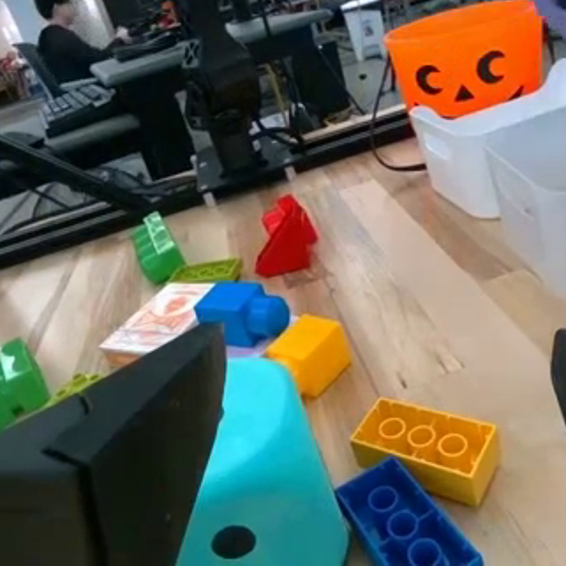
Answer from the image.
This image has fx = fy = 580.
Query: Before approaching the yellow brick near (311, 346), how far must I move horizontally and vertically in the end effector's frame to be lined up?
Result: left: 1 inch and down: 5 inches
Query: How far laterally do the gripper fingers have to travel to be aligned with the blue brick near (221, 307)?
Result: left: 4 inches
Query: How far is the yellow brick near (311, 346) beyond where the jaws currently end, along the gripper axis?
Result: ~8 inches
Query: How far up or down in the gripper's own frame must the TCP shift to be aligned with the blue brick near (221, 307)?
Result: down: 5 inches
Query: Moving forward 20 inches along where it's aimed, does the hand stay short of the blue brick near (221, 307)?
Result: no
